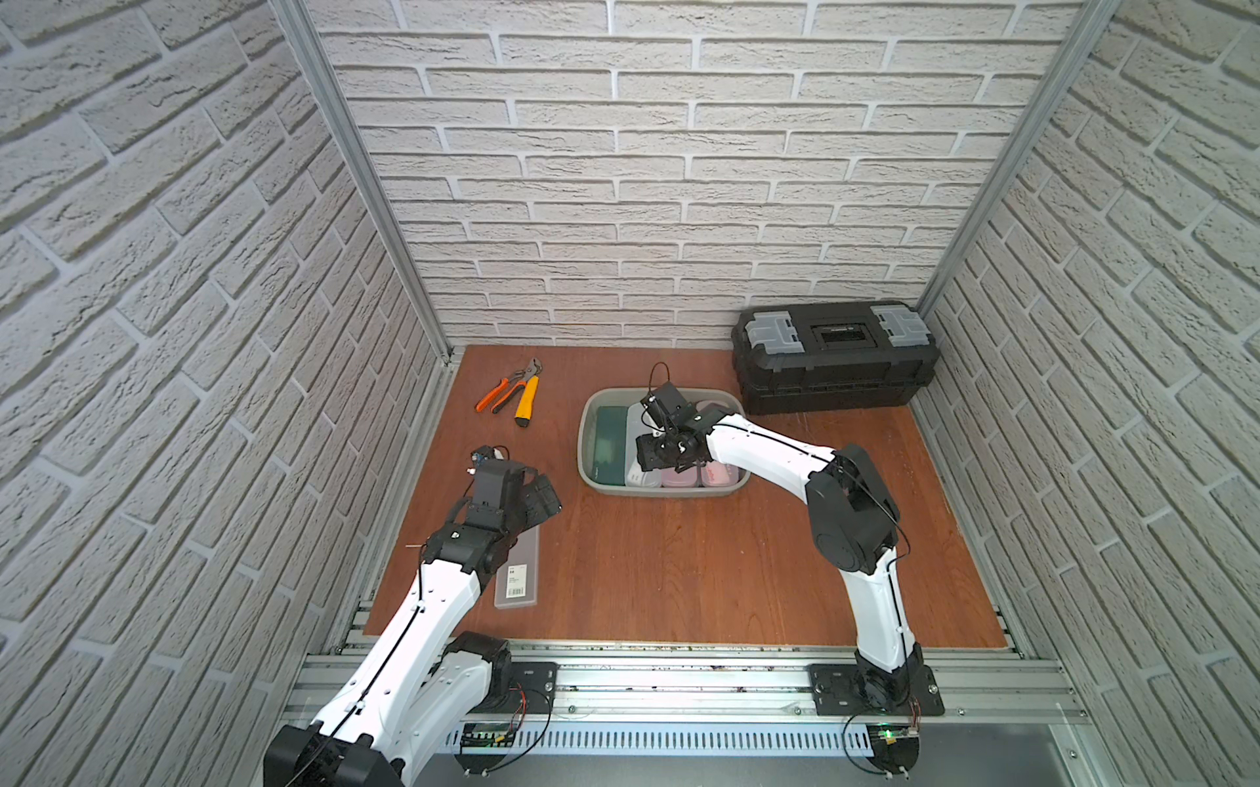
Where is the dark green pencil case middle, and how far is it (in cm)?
(610, 458), 100.2 cm
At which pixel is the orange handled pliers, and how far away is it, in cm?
(498, 396), 112.6 cm
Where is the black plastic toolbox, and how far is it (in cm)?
(831, 357), 99.9 cm
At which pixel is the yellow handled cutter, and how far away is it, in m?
(523, 416), 1.090 m
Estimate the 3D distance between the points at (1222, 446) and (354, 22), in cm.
130.2
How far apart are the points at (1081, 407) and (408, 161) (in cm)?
123.0
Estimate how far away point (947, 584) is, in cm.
87.2
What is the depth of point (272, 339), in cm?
69.1
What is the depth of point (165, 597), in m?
0.547
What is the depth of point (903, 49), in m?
0.758
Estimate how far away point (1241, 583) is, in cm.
53.9
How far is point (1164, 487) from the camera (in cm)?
61.9
